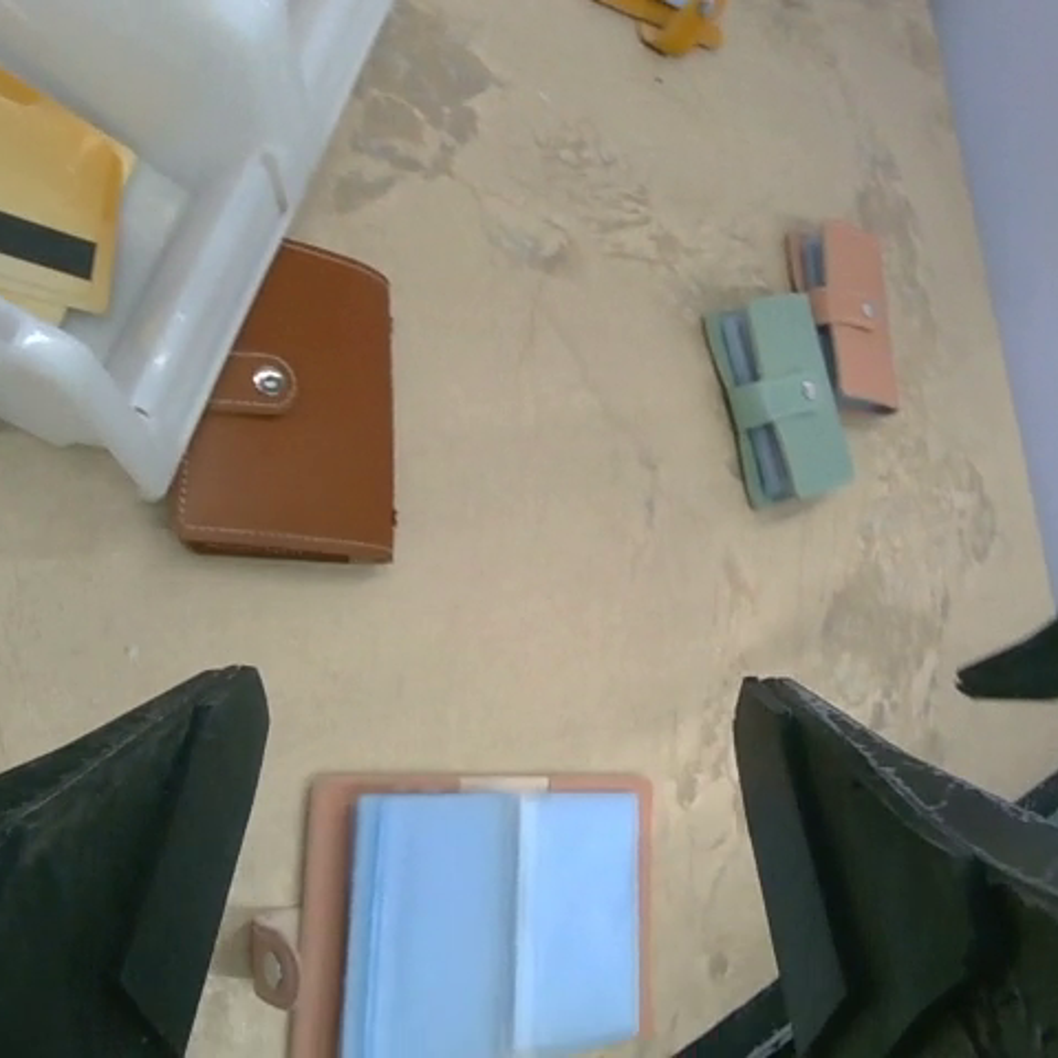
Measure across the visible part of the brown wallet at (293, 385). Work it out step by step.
Actual size ~ 10.6 cm
Edges: (280, 555), (304, 245)
Apparent size = sqrt((304 - 280)**2 + (555 - 245)**2) = 311 px
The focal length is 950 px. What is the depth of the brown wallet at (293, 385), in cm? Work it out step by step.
Distance = focal length * actual size / apparent size = 950 * 10.6 / 311 = 32.4 cm
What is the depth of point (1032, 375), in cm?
76.8
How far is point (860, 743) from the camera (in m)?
0.107
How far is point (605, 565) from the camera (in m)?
0.422
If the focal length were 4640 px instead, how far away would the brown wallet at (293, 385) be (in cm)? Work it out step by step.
Distance = focal length * actual size / apparent size = 4640 * 10.6 / 311 = 158.1 cm
